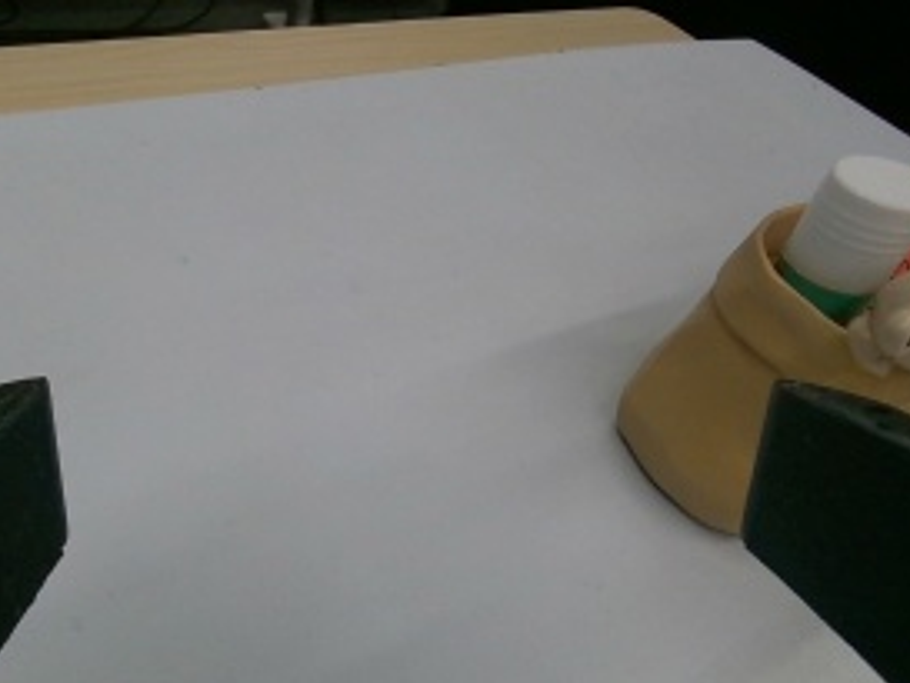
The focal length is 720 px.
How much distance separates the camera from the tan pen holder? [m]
0.205 meters
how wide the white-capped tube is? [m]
0.026 meters
